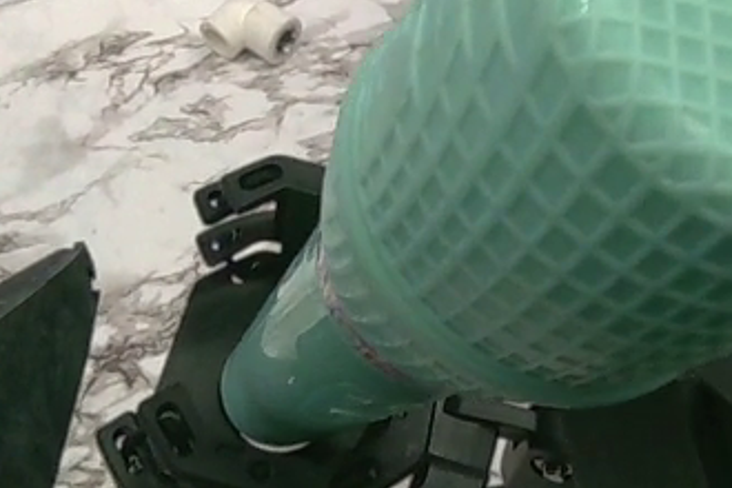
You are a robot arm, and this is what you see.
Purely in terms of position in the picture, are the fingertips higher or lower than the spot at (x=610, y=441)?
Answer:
Higher.
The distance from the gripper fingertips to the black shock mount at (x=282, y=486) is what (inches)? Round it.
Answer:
2 in.
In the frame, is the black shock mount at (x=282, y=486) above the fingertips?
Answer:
No.
